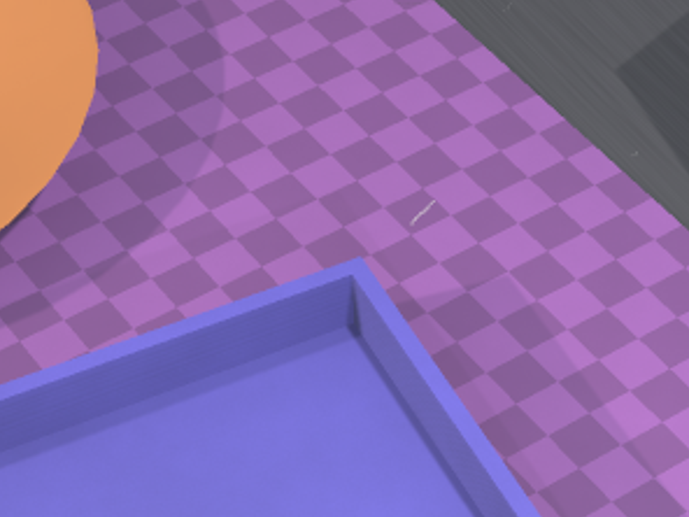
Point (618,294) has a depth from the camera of 799 millimeters.
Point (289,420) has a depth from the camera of 761 millimeters.
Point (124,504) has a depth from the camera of 740 millimeters.
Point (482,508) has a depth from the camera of 731 millimeters.
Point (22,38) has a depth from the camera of 874 millimeters.
